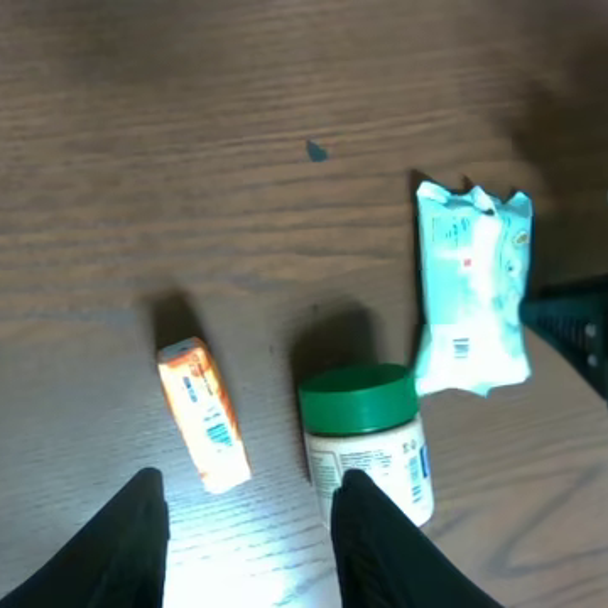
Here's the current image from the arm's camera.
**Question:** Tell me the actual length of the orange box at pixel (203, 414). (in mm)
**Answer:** 78

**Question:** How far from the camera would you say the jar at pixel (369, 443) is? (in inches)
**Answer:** 11.2

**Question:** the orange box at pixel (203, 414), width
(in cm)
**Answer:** 2.9

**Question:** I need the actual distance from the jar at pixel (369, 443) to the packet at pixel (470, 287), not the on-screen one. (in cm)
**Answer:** 12.8

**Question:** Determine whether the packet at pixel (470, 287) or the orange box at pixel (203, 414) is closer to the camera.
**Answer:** orange box

